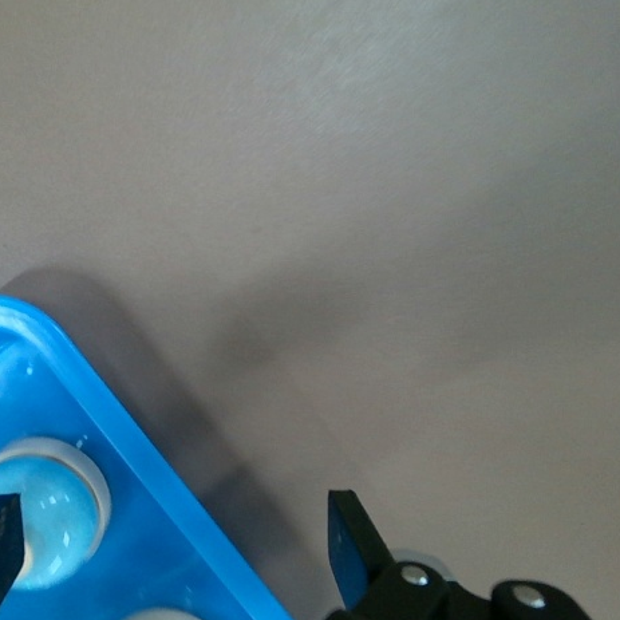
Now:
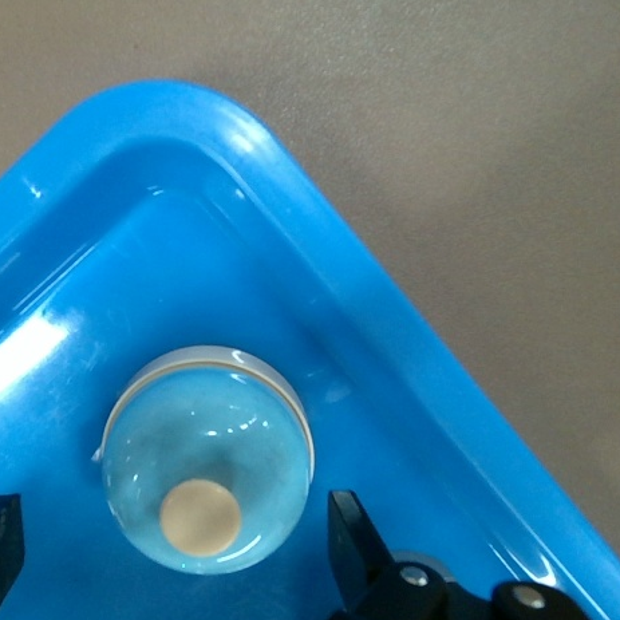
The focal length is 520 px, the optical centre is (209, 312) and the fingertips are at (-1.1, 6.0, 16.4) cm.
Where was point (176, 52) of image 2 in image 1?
[32, 253]
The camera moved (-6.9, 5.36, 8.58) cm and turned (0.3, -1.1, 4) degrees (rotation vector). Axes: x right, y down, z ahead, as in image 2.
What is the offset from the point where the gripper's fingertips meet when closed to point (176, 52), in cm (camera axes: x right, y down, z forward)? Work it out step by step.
Match in image 1: (32, 253)
Lens distortion: small
Without the rotation = (32, 253) rotated by (-0.3, 1.1, -4) degrees = (40, 268)
Parallax in y = 268 − 52 = 216 px
Pixels from centre = 268 − 312 = -44 px
Depth = (focal length × move down − pixels from centre × move ahead) ÷ parallax = (520 × 5.36 − (-44) × 8.58) ÷ 216 = (2787.2 − (-377.52)) ÷ 216 = 3164.72 ÷ 216 = 14.7 cm
Right of the camera = (x − centre x) × depth ÷ focal length = (176 − 209) × 14.7 ÷ 520 = -0.9 cm
Down from the camera = (y − centre y) × depth ÷ focal length = (52 − 312) × 14.7 ÷ 520 = -7.3 cm
Offset = (right, down, depth) − fingertips = (-0.9, -7.3, 14.7) − (-1.1, 6.0, 16.4) = (0.2, -13.3, -1.7) cm
Would the fingertips close on that exact spot? no
